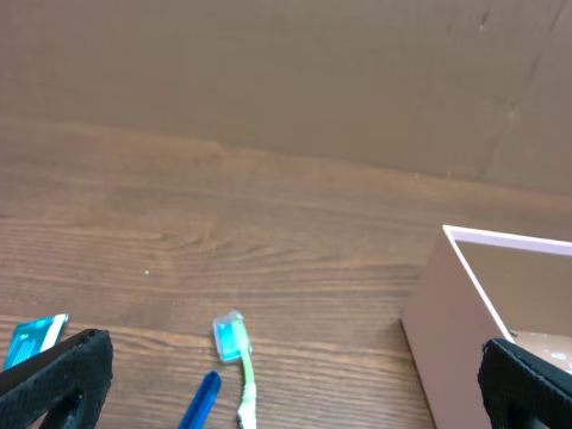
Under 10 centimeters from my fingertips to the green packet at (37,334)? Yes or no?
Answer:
No.
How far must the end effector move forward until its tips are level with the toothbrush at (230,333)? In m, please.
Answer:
0.146
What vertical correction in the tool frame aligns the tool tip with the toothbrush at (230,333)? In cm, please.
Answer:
down 13.0
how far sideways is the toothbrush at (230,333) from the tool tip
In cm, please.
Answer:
left 4.6
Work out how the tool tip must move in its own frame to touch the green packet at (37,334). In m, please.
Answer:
left 0.173 / down 0.114 / forward 0.126
